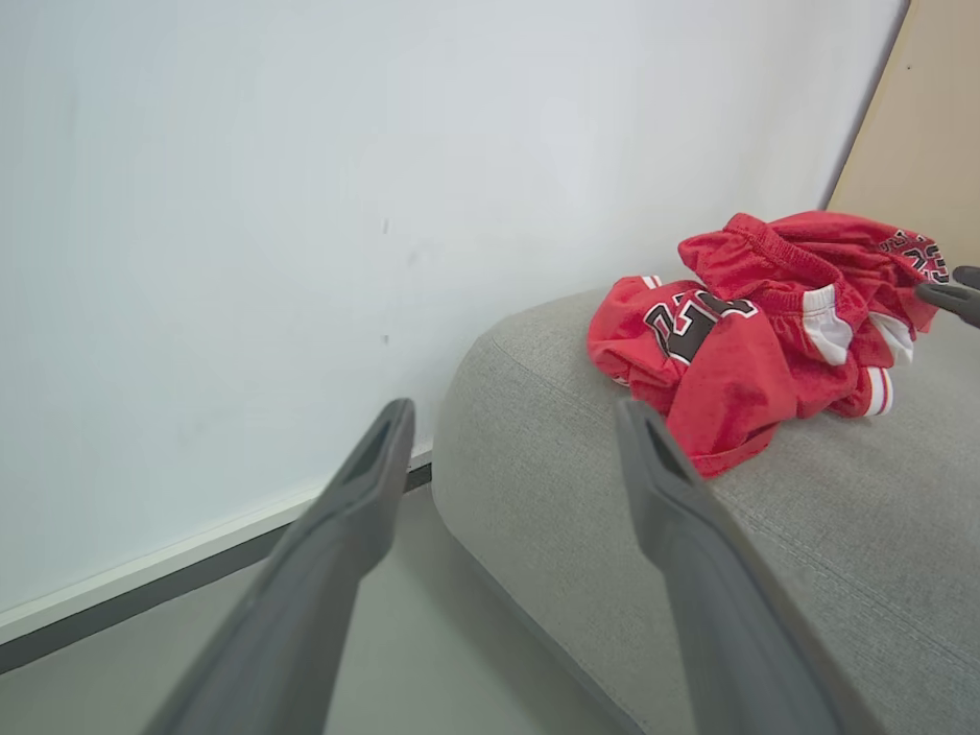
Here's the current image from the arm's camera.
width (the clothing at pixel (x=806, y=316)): 15.2 cm
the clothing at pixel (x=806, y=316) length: 24.6 cm
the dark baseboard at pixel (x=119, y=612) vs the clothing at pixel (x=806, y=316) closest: The clothing
